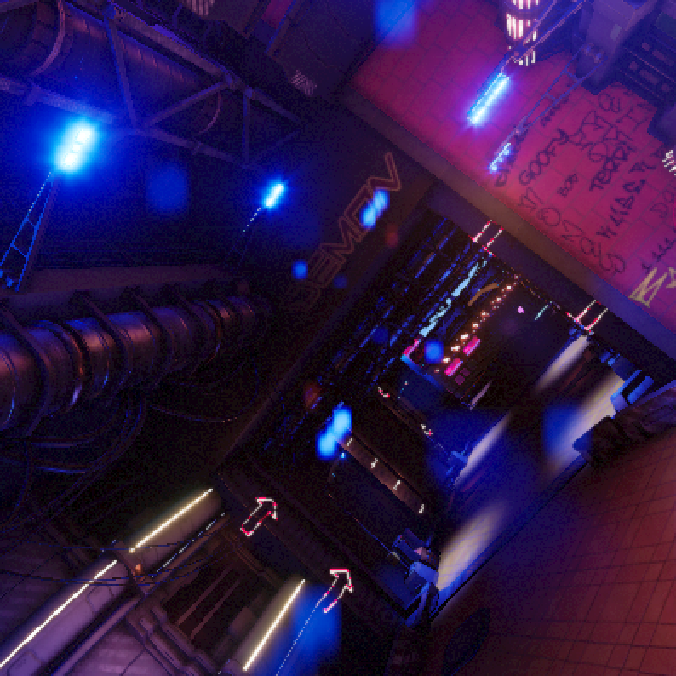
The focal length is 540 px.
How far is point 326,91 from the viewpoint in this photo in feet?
47.1

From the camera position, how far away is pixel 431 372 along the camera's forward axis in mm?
68318

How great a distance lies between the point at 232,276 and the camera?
17.4m

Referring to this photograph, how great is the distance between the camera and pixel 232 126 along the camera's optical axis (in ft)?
49.0

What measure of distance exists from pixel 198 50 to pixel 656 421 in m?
15.5

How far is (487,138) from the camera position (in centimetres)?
1399

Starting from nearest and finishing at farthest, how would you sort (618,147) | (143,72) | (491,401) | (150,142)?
(143,72) < (618,147) < (150,142) < (491,401)

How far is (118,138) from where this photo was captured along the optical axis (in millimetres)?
16958

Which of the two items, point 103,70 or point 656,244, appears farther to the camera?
point 656,244

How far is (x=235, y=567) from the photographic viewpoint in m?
20.2

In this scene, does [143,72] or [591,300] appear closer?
[143,72]

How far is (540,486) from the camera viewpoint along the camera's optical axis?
64.4 feet

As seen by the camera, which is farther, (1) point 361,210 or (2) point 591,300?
(1) point 361,210

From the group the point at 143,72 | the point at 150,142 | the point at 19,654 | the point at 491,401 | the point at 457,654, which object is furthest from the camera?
the point at 491,401

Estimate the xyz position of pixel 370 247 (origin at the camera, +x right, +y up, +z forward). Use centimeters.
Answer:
(106, 295, 1722)

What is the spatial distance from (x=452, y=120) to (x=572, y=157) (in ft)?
10.8

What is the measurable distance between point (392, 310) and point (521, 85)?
33.1ft

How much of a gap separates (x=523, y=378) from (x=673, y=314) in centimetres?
2585

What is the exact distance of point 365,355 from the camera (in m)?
22.8

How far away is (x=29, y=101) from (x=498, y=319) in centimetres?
6080

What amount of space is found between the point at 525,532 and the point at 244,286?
39.6 feet

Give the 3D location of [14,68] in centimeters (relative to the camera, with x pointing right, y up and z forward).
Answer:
(-552, 464, 926)

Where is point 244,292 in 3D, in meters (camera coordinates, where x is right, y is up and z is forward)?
(-2.99, 1.56, 17.64)
